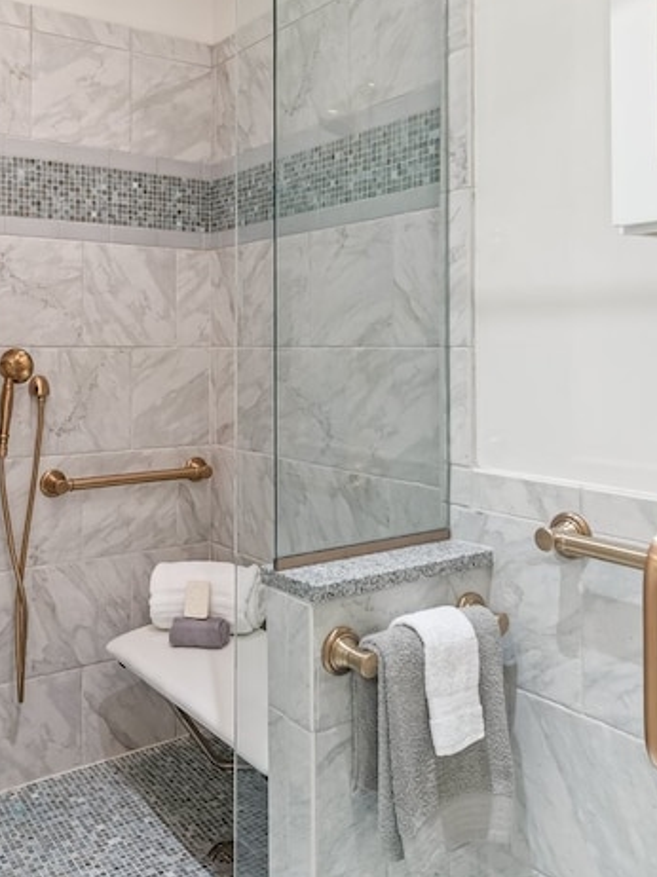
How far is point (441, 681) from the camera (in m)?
1.260
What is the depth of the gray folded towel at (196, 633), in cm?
228.3
